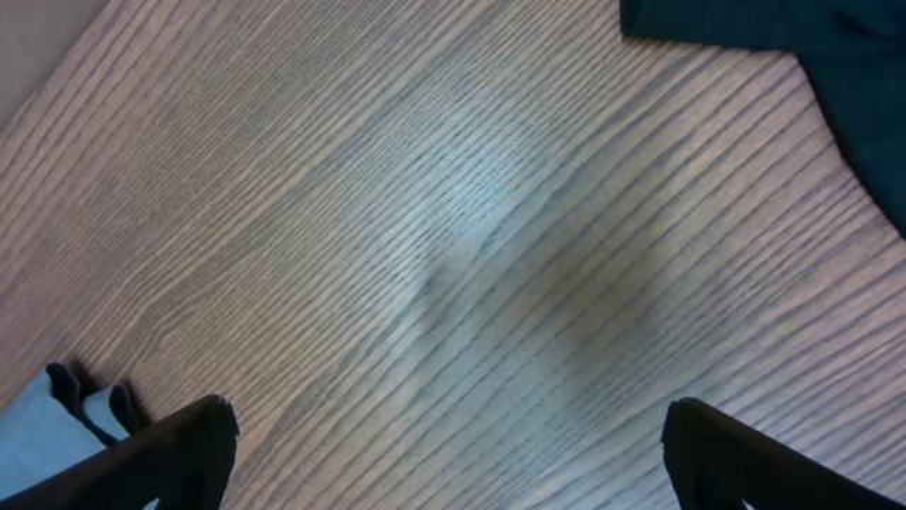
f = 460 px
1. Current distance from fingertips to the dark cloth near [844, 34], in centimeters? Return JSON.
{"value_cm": 25.2}
